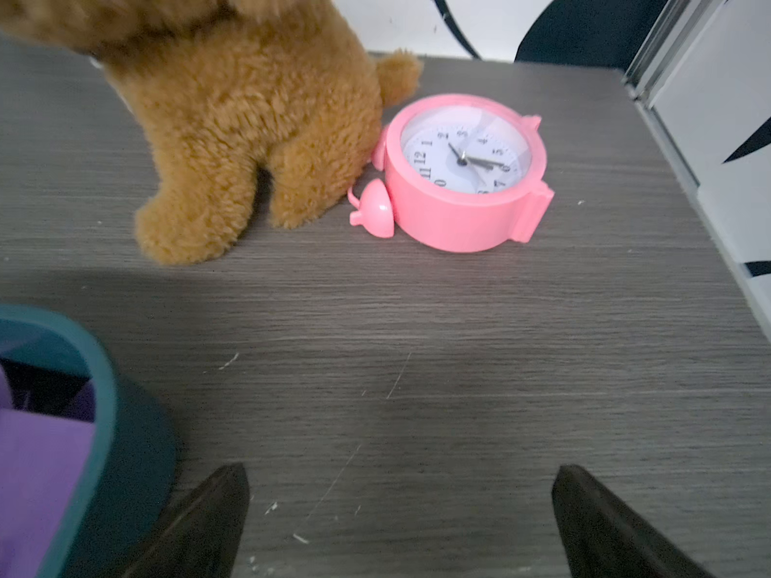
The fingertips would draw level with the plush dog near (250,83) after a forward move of twelve centimetres.
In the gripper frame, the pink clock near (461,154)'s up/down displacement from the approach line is seven centimetres up.
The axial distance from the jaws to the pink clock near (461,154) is seventeen centimetres.
